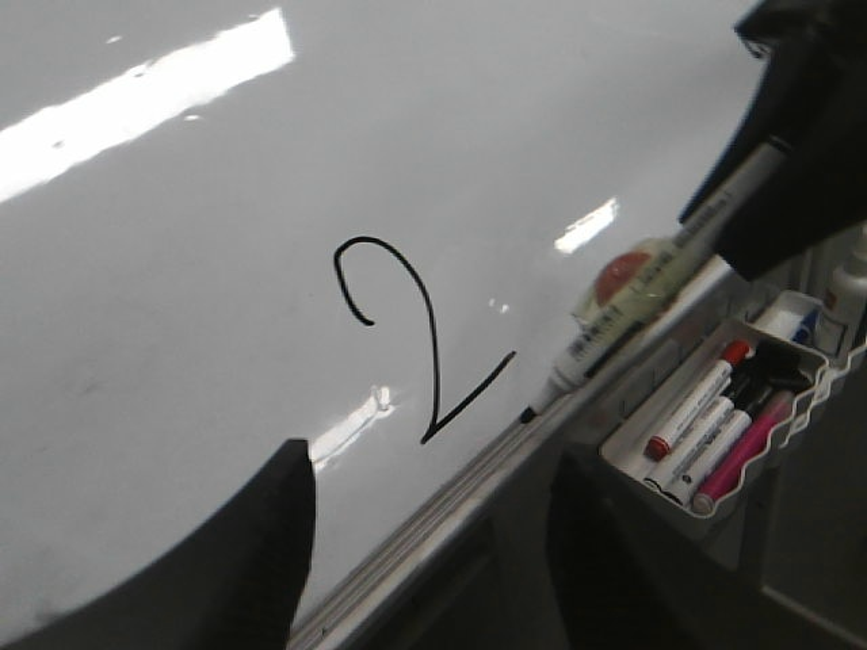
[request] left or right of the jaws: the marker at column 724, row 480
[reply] Right.
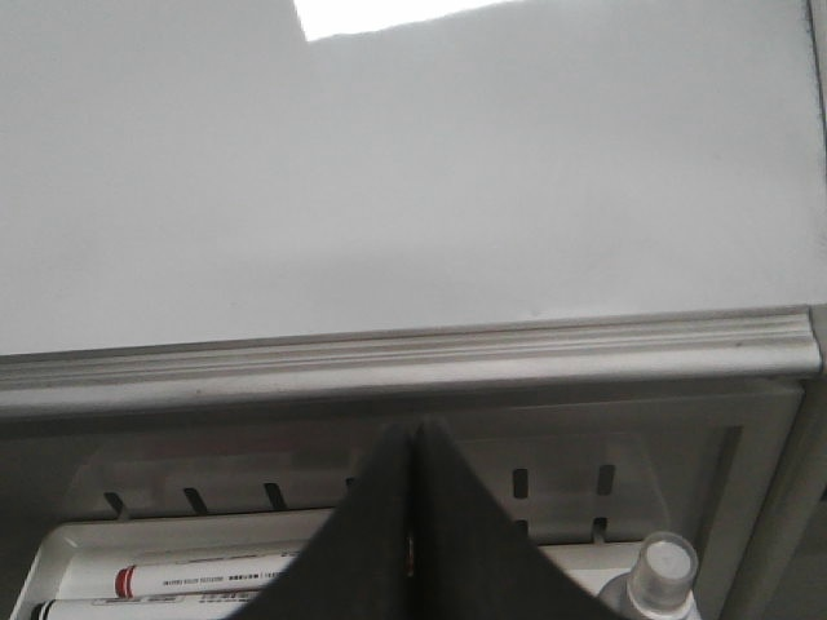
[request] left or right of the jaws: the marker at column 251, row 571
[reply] Left.
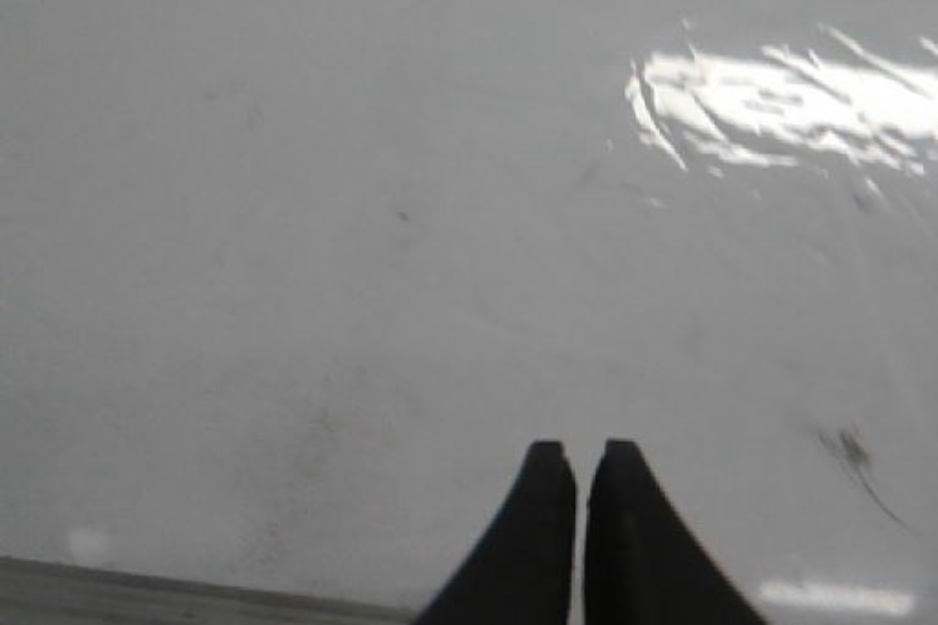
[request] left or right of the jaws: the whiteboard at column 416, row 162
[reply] Left.
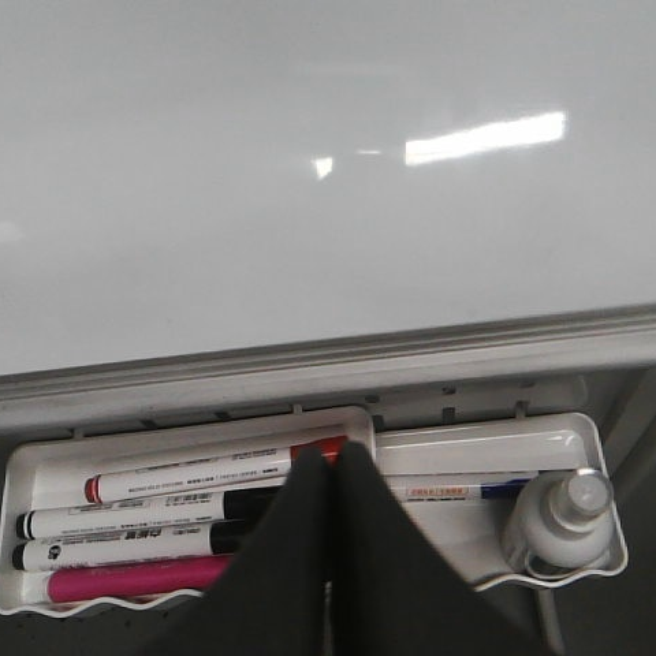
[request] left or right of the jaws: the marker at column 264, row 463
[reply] Left.
